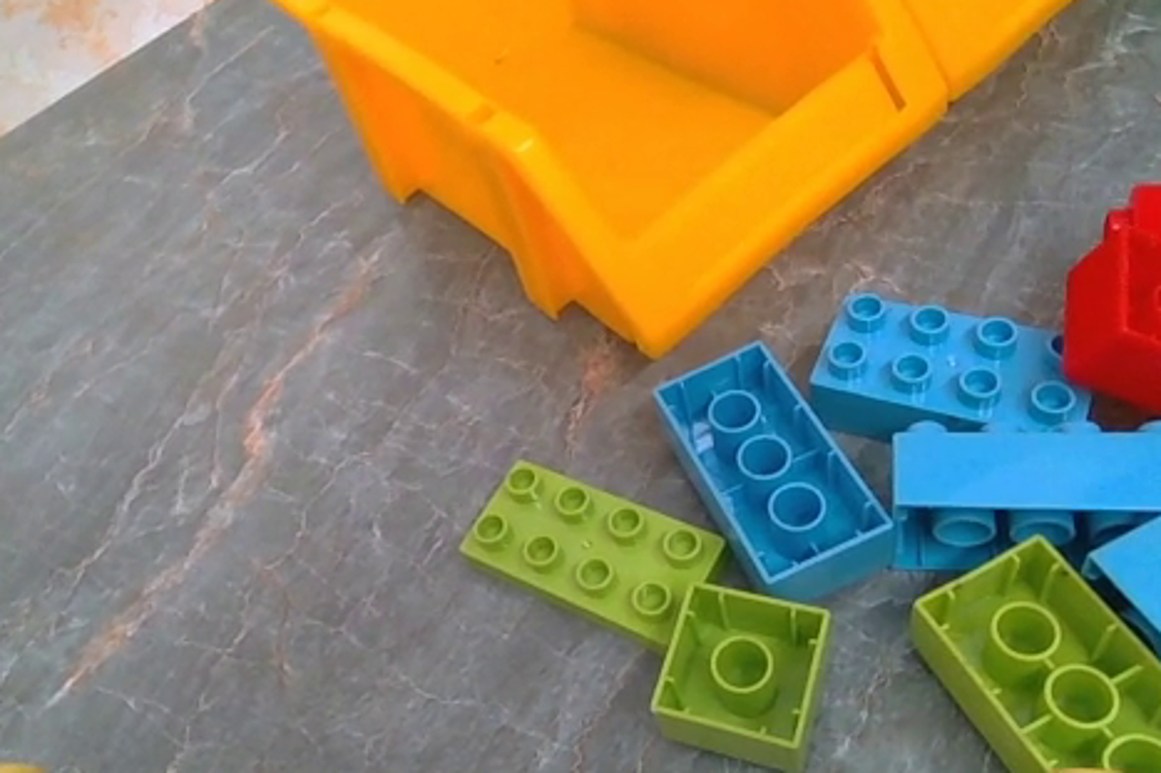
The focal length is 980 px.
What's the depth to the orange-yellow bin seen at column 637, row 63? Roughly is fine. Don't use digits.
Thirty-seven centimetres.
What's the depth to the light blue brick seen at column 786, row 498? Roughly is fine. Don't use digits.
Twenty-three centimetres.
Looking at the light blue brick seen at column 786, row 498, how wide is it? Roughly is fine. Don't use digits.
Three centimetres.
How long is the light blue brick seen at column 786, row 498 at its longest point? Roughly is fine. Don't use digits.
Seven centimetres.
